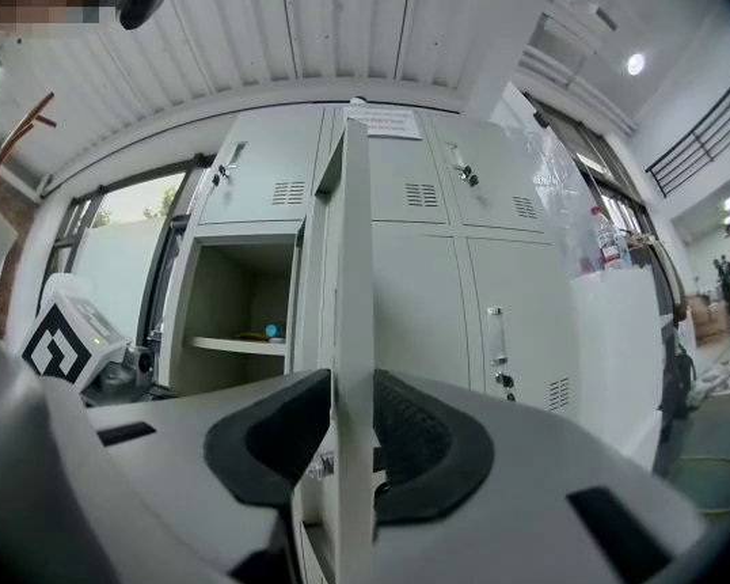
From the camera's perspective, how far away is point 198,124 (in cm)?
96.8

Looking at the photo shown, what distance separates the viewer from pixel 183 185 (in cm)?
110.1

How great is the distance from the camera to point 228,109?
95.9cm

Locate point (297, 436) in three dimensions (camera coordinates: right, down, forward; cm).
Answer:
(-2.9, 6.7, 8.2)

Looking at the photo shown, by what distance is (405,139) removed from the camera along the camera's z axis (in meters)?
0.446

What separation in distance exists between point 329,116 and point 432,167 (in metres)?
0.335

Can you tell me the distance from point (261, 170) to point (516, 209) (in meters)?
0.628

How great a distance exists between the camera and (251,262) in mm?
587

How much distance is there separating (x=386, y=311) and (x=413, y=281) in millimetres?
72

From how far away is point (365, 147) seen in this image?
132 mm

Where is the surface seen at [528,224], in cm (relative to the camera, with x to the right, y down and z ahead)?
(40.2, -15.3, 41.2)

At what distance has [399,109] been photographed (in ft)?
1.581

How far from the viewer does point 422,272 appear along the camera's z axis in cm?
36.2

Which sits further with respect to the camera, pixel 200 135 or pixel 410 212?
pixel 200 135

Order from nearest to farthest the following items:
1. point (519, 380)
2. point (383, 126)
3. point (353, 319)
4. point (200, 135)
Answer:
point (353, 319) → point (519, 380) → point (383, 126) → point (200, 135)

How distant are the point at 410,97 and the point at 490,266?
1.458 metres

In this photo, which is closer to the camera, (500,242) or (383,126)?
(500,242)

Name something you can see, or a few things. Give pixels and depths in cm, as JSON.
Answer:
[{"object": "paper label", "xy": [387, 121], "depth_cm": 45.9}]
